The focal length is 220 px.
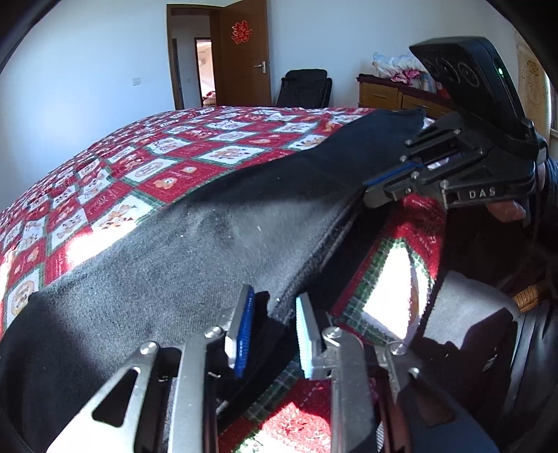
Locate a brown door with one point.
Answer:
(243,52)

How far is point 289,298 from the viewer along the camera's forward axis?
125mm

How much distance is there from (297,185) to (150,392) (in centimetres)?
19.6

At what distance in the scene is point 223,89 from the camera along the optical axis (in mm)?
2413

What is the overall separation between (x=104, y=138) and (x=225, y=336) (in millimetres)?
1475

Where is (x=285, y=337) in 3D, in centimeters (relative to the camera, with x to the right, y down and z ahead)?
(0.8, 5.8, 11.4)

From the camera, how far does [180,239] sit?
151mm

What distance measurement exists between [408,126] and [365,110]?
0.734 feet

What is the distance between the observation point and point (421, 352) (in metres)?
0.13

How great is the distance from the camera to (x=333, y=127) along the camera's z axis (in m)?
0.35

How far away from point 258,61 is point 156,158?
246.2cm

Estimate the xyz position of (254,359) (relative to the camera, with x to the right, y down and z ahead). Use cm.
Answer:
(-1.0, 6.5, 10.0)

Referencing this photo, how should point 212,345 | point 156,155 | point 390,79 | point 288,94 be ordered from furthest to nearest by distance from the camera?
point 288,94, point 390,79, point 156,155, point 212,345

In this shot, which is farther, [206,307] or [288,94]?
[288,94]

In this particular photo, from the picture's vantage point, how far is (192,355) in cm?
6.2

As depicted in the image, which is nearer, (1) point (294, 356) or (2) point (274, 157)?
(1) point (294, 356)

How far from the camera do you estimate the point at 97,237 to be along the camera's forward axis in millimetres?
177

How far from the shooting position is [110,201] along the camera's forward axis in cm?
23.6
